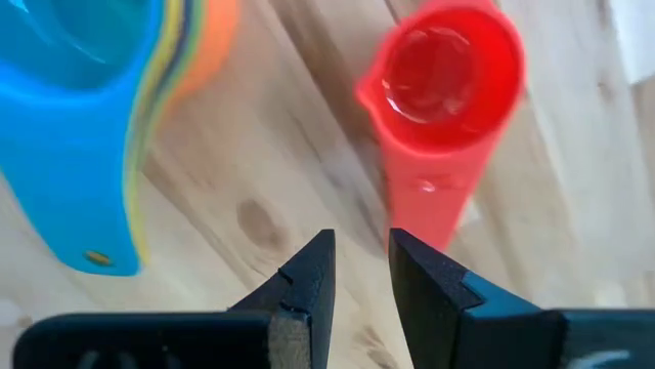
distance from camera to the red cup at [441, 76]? 5.8 inches.
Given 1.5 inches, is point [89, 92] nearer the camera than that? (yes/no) no
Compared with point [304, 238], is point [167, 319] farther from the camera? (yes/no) no
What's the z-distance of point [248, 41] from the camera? I'd estimate 5.9 inches.
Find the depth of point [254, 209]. 7.1 inches from the camera.
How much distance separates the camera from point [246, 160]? Depth: 6.7 inches.
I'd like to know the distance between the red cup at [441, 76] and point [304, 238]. Roughly 4.3 inches in a straight line.
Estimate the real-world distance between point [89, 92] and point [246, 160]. I get 3.2 inches.
